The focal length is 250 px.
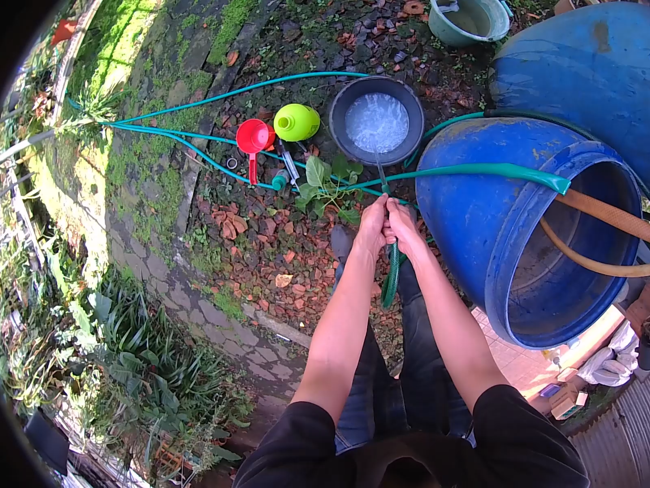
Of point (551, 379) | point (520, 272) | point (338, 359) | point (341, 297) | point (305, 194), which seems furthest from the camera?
point (551, 379)

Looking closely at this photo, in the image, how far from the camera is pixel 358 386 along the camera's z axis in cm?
50.3

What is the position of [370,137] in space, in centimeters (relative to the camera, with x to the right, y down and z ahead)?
(15.6, -38.5, 83.4)

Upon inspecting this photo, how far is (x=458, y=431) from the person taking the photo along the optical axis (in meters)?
0.34

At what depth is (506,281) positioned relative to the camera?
0.944 feet

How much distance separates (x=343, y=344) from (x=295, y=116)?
0.69 m

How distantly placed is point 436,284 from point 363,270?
0.13 metres

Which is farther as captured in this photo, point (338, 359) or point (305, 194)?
point (305, 194)

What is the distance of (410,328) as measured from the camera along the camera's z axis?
670mm

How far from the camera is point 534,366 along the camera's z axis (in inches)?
45.06

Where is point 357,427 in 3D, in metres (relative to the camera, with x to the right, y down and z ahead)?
(0.056, 0.396, 0.431)

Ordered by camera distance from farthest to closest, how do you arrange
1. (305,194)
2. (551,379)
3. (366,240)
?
(551,379)
(305,194)
(366,240)

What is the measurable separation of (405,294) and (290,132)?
663mm

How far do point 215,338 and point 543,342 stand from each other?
193.8 cm

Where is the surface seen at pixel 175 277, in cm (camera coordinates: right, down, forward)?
(-104.4, 21.7, 150.0)

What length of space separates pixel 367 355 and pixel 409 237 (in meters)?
0.32

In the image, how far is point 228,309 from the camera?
1.52m

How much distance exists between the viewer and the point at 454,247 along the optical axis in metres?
0.43

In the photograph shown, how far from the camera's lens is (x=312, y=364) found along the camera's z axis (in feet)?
1.20

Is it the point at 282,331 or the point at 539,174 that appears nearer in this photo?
the point at 539,174

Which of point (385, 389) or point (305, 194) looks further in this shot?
point (305, 194)

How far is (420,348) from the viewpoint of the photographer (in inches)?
23.29

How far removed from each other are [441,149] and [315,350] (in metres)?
0.56
